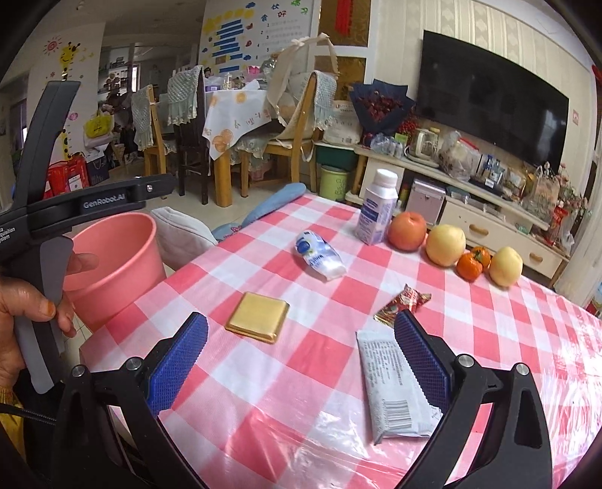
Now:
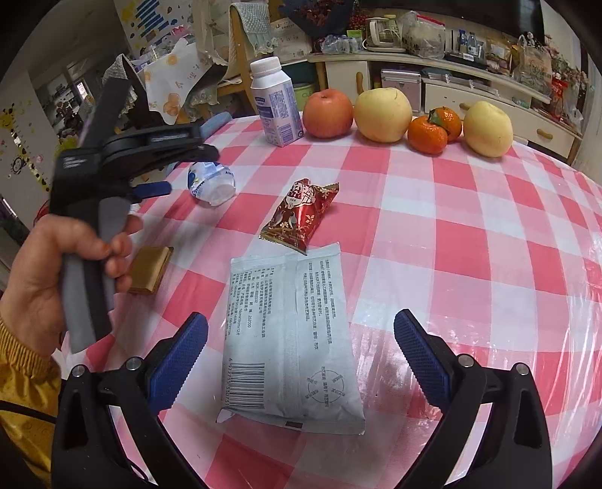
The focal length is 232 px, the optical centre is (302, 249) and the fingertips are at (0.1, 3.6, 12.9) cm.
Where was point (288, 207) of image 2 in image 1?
[404, 303]
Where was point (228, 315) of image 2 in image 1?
[370, 370]
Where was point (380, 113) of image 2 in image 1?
[449, 246]
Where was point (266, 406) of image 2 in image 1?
[412, 426]
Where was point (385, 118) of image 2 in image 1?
[450, 250]
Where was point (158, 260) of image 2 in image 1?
[277, 311]
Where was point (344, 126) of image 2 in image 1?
[418, 245]
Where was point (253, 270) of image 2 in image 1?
[378, 341]
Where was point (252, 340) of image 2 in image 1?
[394, 387]
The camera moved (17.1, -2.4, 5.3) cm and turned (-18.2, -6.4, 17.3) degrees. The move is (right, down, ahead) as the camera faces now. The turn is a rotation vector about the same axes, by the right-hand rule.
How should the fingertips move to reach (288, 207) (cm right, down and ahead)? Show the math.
Match in image 1: (404, 303)
Lens distortion: too large to triangulate
Estimated depth ≈ 20.1 cm
Right of the camera = (x - centre x) × depth / focal length = (288 - 302) × 20.1 / 232 = -1.2 cm
Down from the camera = (y - centre y) × depth / focal length = (207 - 249) × 20.1 / 232 = -3.6 cm
Offset = (right, down, depth) - fingertips = (-1.2, -3.6, 20.1) - (0.1, 3.6, 12.9) = (-1.3, -7.2, 7.2) cm
If I closed now, would that point be between the fingertips? no
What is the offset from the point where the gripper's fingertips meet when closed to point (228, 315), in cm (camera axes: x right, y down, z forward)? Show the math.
Match in image 1: (370, 370)
Lens distortion: too large to triangulate
Estimated depth ≈ 16.5 cm
Right of the camera ≈ -5.6 cm
Down from the camera ≈ 5.0 cm
Offset = (right, down, depth) - fingertips = (-5.6, 5.0, 16.5) - (0.1, 3.6, 12.9) = (-5.7, 1.4, 3.6) cm
If I closed now, would that point be between the fingertips? no
